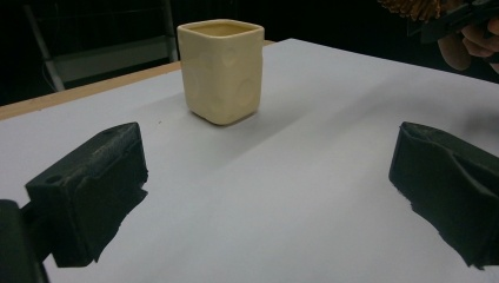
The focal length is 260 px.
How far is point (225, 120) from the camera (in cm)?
31.4
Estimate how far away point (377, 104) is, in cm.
39.1
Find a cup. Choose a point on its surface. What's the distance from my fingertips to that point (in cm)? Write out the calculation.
Where the fingertips would meet: at (260, 130), depth: about 10.8 cm
Cup: at (221, 71), depth: about 27.7 cm
Ahead = object depth - fingertip depth = 27.7 - 10.8 = 16.9 cm
Right of the fingertips: about -3.5 cm
Down from the fingertips: about -7.1 cm
Distance = sqrt(ahead^2 + right^2 + down^2) = sqrt(16.9^2 + (-3.5)^2 + (-7.1)^2) = 18.7 cm
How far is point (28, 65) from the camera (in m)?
1.34
